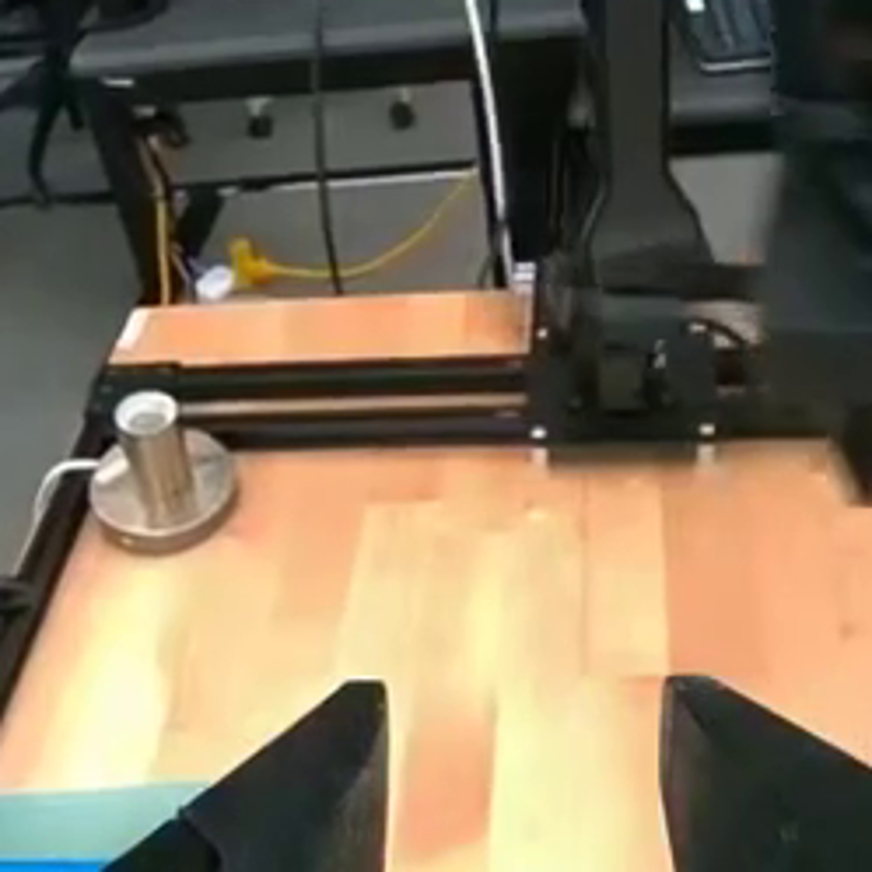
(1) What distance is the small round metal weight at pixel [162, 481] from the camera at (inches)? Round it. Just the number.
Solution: 29
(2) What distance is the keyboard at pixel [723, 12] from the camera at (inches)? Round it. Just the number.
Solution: 39
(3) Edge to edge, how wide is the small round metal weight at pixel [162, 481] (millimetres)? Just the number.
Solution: 99
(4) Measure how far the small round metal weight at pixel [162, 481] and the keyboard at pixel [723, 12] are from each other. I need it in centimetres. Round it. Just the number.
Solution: 66
